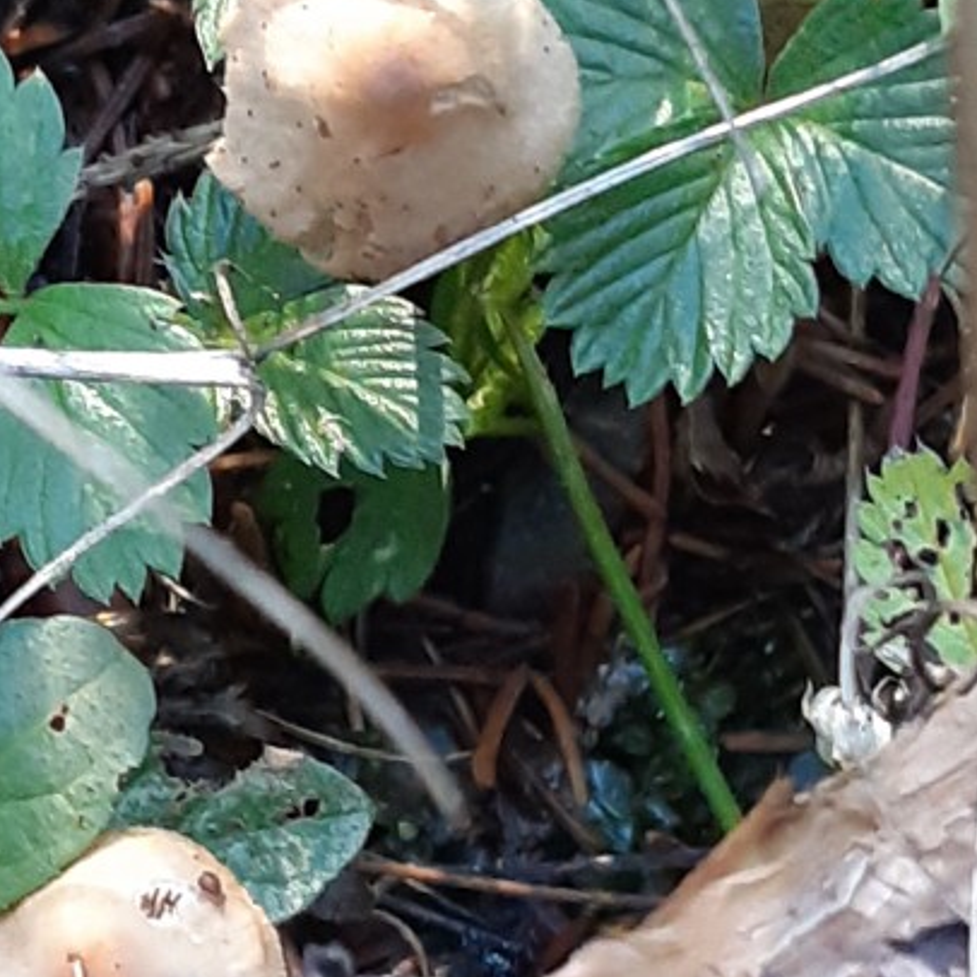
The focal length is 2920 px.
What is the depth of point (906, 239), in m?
0.263
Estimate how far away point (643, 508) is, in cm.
28.6
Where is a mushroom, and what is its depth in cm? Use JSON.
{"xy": [393, 90], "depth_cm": 23.6}
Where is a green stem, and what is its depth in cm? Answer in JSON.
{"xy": [622, 581], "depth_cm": 27.1}
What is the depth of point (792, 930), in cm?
21.7
